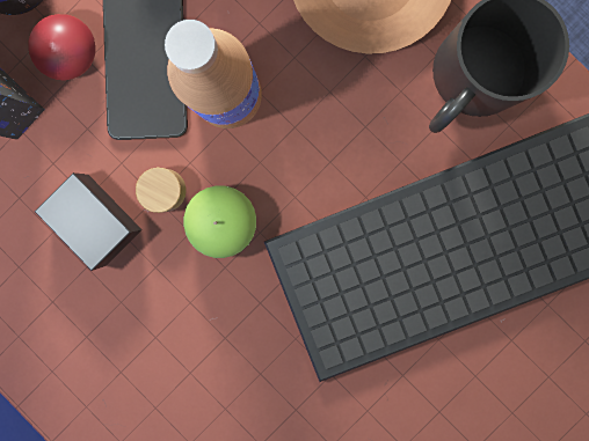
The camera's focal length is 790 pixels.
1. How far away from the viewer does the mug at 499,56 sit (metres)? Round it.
0.69 m
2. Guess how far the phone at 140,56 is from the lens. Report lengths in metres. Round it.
0.69 m
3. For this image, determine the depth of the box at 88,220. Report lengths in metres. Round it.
0.65 m
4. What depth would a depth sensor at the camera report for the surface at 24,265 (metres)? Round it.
0.70 m
